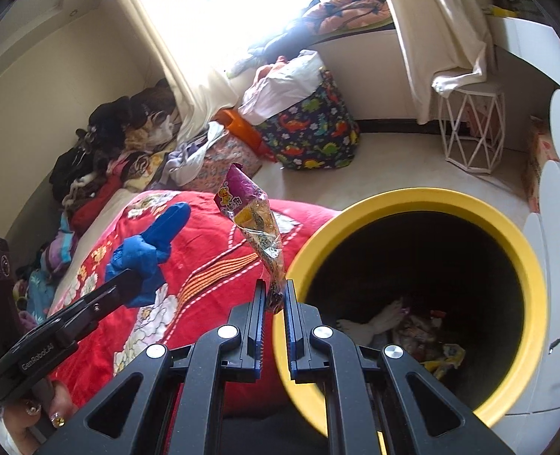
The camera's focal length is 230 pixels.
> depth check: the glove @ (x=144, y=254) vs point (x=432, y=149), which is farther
point (x=432, y=149)
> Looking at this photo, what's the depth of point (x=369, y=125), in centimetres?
126.0 cm
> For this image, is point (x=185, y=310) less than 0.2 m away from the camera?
no
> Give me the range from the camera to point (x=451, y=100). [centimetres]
66.6 cm
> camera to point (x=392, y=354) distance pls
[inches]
2.5 in
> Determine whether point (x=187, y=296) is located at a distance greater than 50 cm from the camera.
no
